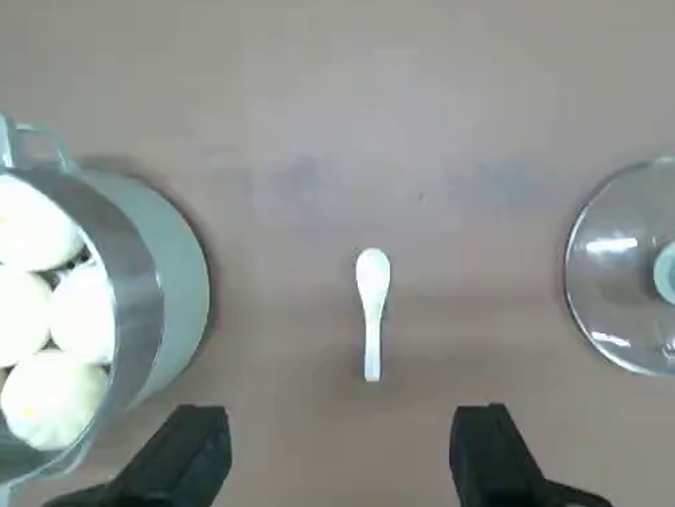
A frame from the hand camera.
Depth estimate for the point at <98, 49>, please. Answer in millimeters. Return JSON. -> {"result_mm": 566}
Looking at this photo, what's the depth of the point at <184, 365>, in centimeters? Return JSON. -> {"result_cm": 55.6}
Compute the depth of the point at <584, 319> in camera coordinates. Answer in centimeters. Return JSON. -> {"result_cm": 54.3}
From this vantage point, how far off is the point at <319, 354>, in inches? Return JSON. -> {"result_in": 22.6}
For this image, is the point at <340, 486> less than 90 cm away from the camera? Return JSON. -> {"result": true}
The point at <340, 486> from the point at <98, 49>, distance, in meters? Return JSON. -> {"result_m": 0.542}
